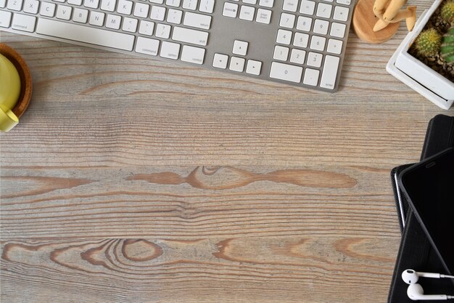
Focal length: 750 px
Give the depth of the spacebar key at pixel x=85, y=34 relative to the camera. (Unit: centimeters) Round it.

86 centimeters

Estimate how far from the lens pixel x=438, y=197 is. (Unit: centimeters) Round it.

79 centimeters

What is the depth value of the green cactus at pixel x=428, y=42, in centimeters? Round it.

79 centimeters

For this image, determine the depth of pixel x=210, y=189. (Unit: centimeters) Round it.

85 centimeters

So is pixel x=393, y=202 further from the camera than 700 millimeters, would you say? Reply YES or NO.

YES

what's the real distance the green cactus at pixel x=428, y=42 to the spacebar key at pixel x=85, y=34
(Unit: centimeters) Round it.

38 centimeters

